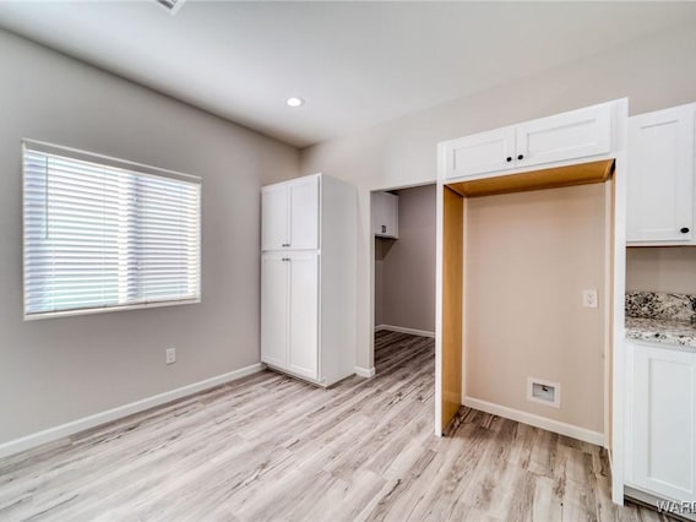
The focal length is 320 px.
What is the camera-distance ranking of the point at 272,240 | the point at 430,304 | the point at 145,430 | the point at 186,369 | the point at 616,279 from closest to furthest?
1. the point at 616,279
2. the point at 145,430
3. the point at 186,369
4. the point at 272,240
5. the point at 430,304

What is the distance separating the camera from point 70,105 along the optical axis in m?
2.17

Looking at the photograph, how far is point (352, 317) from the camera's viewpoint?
3.49 m

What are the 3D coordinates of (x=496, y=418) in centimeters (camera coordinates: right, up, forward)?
(119, -127, 259)

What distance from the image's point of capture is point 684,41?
2.02 metres

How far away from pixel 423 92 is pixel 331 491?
9.86 feet

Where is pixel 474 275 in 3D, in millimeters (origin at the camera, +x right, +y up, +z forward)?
(1067, -120, 2728)

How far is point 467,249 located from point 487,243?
16 cm

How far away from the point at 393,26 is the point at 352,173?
1.68m

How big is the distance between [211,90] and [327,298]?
2.13 m

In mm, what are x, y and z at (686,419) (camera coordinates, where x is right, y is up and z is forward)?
(1623, -763, 1596)

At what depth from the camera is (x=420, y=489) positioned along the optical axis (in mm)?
1780

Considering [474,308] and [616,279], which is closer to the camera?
[616,279]

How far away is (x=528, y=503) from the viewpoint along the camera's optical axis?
5.59 feet

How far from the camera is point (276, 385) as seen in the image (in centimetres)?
316

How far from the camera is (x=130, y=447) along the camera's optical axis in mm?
2059

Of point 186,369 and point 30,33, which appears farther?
point 186,369

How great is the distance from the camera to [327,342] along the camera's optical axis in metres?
3.13

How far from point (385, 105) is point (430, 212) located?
2500mm

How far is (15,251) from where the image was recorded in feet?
6.34

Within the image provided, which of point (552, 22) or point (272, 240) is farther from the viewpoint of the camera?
point (272, 240)

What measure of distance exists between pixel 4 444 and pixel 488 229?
12.2 ft

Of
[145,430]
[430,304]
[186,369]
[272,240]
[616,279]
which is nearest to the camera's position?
[616,279]
